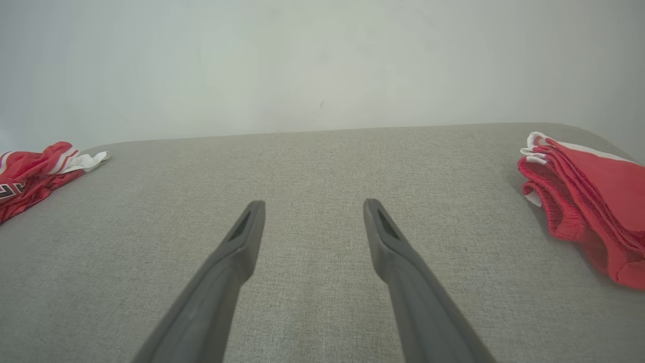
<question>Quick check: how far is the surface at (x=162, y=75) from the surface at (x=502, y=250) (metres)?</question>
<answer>Around 0.760 metres.</answer>
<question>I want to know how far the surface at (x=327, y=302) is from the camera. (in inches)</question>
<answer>Around 7.8 inches.</answer>
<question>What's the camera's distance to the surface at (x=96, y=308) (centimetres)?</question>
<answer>Around 22.0 centimetres.</answer>
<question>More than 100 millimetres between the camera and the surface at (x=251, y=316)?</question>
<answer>Yes.</answer>
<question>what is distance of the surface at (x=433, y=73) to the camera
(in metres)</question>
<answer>Around 0.504 metres.</answer>
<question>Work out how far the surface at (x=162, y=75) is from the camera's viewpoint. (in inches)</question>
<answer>Around 23.4 inches.</answer>
